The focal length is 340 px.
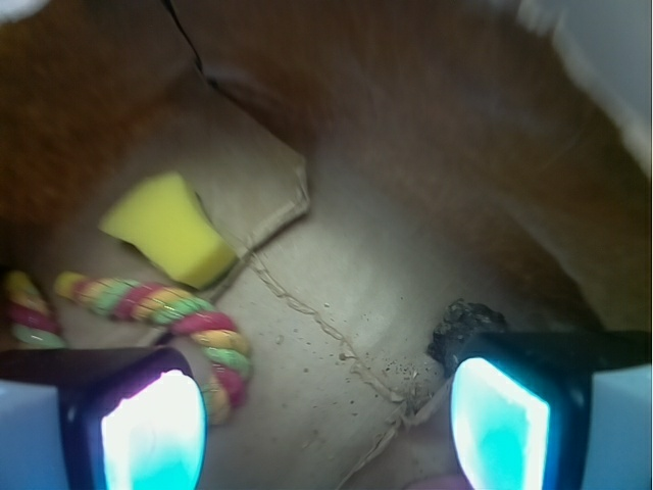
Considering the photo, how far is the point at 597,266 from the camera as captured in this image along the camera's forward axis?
0.092m

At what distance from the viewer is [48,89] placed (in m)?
0.139

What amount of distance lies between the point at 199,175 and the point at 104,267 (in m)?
0.071

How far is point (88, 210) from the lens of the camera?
0.601 feet

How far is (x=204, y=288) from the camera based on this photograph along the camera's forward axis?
0.523 feet

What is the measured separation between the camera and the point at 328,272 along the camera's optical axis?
174mm

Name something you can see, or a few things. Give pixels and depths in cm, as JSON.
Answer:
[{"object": "small dark rough rock", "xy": [462, 325], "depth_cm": 13.9}]

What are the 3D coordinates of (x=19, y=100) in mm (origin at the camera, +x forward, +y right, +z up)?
(132, -126, 65)

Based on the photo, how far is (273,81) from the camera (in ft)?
0.555

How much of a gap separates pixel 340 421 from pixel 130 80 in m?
0.196

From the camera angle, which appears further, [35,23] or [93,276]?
[93,276]

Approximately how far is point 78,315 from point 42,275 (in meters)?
0.036

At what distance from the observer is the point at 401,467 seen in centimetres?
14.7

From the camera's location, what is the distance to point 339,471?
0.494ft

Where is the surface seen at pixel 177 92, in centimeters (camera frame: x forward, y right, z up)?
(18.5, -7.5, 8.8)

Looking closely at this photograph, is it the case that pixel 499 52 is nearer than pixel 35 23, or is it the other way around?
pixel 499 52

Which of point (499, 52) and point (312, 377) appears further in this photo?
point (312, 377)

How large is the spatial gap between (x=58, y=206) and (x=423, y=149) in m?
0.191
